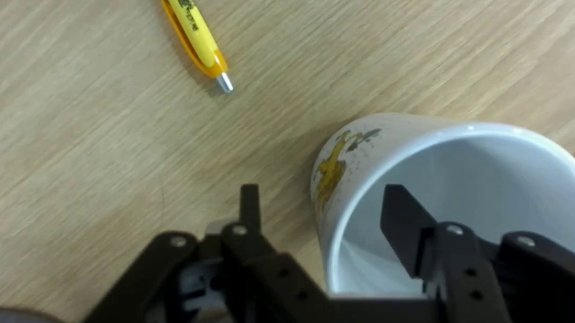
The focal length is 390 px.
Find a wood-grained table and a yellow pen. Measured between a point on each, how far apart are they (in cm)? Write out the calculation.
Wood-grained table: pixel (65, 131), depth ~ 20.3 cm
Yellow pen: pixel (193, 30), depth ~ 18.3 cm
Offset across the image ~ 8.3 cm
Depth offset = 20.3 - 18.3 = 2.0 cm
Total distance = sqrt(offset across the image**2 + depth offset**2) = sqrt(8.3**2 + 2.0**2) = 8.5 cm
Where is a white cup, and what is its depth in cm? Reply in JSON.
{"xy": [475, 179], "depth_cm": 18.7}
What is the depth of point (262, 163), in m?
0.213
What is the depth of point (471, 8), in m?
0.194
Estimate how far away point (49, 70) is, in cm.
19.5
